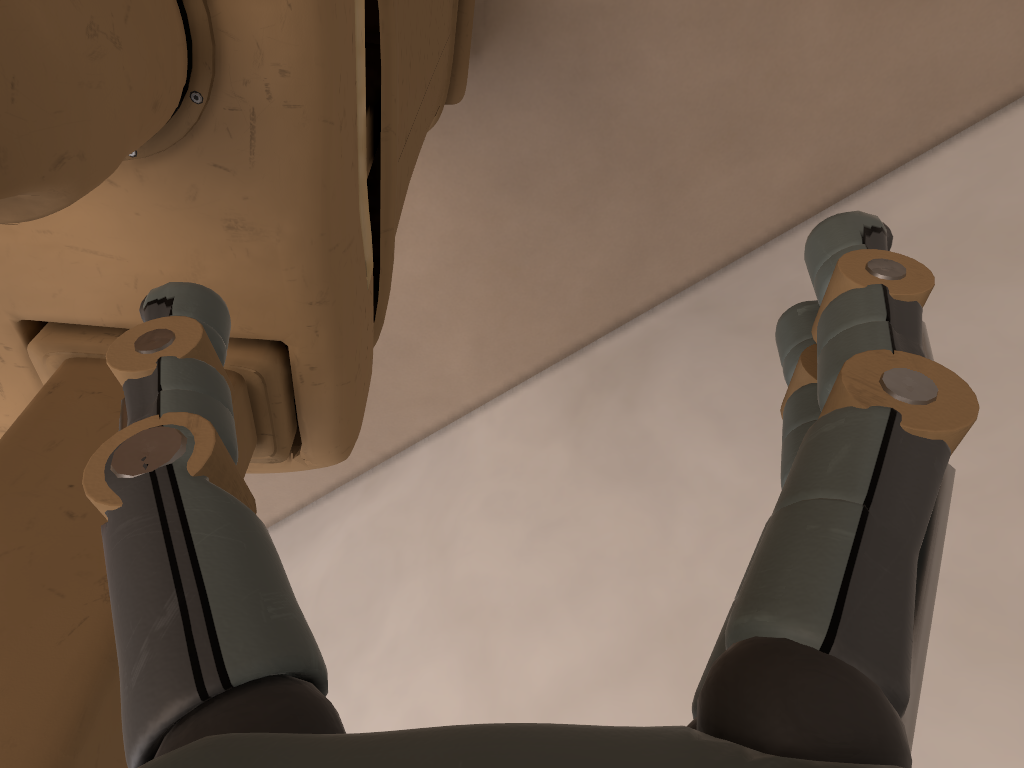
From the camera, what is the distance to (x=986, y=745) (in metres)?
0.730

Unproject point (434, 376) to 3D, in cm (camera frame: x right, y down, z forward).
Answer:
(-23.5, -2.3, 175.7)

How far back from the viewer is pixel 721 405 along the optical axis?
50.64 inches

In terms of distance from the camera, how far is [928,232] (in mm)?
1228

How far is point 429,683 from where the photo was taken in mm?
1318

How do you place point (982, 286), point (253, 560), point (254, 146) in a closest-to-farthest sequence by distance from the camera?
point (253, 560) < point (254, 146) < point (982, 286)

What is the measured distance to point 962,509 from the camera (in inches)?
35.24

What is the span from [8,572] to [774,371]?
1284 mm

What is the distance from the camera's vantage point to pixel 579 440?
149.0 centimetres

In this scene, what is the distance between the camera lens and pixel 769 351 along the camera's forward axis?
1.294 metres

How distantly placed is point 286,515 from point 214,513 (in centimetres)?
231.7

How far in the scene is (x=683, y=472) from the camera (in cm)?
124.2

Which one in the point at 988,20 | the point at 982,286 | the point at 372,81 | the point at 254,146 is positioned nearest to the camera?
the point at 254,146

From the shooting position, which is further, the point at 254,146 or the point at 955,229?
the point at 955,229

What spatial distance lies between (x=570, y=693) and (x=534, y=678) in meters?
0.092

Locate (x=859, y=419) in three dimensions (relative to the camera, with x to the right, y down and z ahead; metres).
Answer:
(0.040, 0.004, 0.066)

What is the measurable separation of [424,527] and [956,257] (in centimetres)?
141.0

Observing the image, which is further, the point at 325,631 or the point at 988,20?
the point at 325,631

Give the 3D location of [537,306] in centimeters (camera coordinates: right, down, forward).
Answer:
(7.1, -21.5, 160.4)

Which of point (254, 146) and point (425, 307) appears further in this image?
point (425, 307)

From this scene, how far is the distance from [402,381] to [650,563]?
93.4 cm

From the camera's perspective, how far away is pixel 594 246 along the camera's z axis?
4.880ft

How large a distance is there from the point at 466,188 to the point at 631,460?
0.747m
